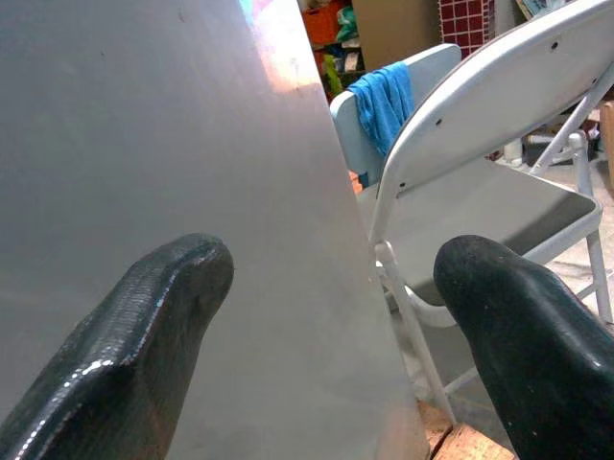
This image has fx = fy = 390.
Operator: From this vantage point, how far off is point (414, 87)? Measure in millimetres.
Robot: It's roughly 874 millimetres from the lens.
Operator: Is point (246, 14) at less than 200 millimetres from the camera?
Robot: No.
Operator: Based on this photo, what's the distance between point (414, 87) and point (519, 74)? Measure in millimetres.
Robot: I'd say 462 millimetres.
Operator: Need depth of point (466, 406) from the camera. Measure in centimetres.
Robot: The camera is 86.5 centimetres from point (466, 406).
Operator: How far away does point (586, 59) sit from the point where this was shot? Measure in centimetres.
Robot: Around 50.1 centimetres.
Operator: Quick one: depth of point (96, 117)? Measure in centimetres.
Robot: Close to 17.3 centimetres.
